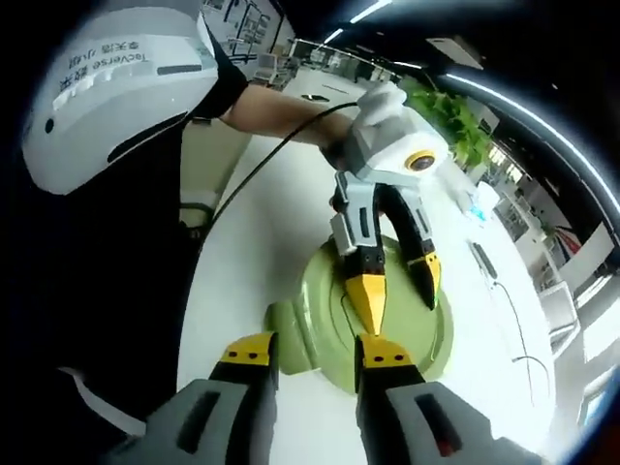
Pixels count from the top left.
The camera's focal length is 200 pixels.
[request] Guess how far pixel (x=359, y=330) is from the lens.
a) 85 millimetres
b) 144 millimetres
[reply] b)
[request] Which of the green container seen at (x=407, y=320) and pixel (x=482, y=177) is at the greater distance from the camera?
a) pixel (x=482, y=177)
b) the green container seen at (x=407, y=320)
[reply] a)
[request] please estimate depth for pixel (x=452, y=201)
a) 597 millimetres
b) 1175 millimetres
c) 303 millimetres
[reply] a)
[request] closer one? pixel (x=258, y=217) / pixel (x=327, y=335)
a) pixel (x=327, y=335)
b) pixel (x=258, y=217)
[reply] a)
